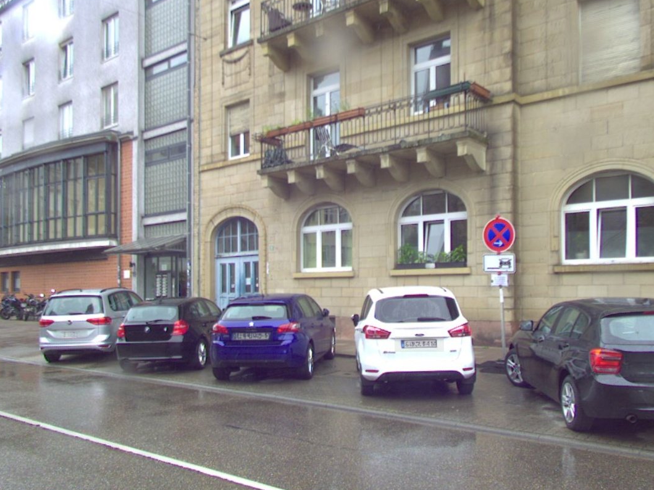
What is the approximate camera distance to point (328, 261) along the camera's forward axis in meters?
17.5

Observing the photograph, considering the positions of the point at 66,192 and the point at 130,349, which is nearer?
the point at 130,349

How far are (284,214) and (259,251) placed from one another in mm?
1740

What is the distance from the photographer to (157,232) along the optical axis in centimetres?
2314

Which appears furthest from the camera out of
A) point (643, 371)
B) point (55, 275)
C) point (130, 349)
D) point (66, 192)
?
point (55, 275)

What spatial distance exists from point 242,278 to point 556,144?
10.4 m

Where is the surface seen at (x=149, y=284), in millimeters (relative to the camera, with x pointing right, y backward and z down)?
(-6942, -23824, 1495)

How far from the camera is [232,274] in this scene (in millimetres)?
21612

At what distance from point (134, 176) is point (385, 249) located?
40.3 ft

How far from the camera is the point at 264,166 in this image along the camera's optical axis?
1722cm

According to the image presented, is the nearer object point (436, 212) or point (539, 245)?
point (539, 245)

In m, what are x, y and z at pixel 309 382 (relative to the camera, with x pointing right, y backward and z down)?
(-0.31, -10.40, 2.28)

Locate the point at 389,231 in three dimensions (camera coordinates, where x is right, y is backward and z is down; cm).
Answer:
(158, -1567, -32)

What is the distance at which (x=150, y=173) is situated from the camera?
2368 centimetres

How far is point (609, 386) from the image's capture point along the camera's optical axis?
6342 mm

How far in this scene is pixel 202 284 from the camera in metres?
20.7

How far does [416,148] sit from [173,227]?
11449 mm

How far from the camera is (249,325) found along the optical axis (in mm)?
10209

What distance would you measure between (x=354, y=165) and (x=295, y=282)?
4025mm

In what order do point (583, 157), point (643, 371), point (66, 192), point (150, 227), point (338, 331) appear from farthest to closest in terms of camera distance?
1. point (66, 192)
2. point (150, 227)
3. point (338, 331)
4. point (583, 157)
5. point (643, 371)

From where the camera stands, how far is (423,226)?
15.4 meters

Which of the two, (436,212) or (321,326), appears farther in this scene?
(436,212)

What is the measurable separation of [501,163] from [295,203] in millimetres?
6149
